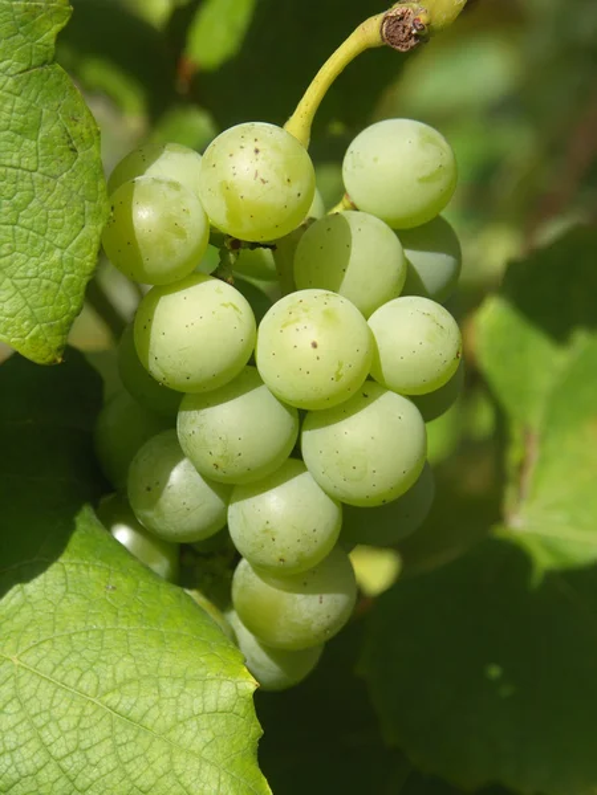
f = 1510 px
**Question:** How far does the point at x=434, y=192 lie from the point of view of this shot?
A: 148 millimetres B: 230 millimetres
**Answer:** B

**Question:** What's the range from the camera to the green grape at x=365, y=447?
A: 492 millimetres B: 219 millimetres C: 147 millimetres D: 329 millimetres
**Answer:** B

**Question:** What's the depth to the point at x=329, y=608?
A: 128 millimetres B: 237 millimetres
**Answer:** B

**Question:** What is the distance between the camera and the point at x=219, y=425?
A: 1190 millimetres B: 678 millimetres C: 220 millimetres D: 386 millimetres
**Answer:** C

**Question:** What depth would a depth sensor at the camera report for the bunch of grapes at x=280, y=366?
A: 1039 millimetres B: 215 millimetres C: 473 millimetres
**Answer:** B

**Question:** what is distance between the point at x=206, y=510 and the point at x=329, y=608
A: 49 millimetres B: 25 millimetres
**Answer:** B

